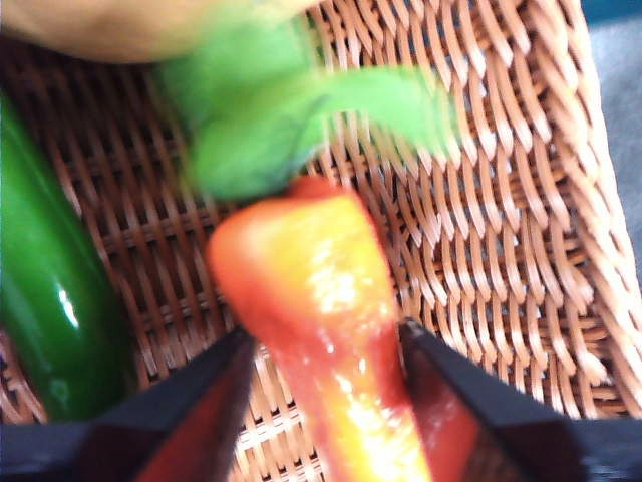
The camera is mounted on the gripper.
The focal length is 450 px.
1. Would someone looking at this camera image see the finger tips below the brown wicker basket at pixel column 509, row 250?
Yes.
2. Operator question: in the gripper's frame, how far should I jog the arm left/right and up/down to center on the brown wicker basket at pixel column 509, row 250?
The alignment correction needed for the brown wicker basket at pixel column 509, row 250 in the gripper's frame is 5 cm to the right and 2 cm up.
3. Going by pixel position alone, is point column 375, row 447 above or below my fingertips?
In the photo, point column 375, row 447 is below the fingertips.
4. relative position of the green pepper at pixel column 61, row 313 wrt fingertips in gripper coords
You'd move 6 cm to the left, 2 cm up and 3 cm back.
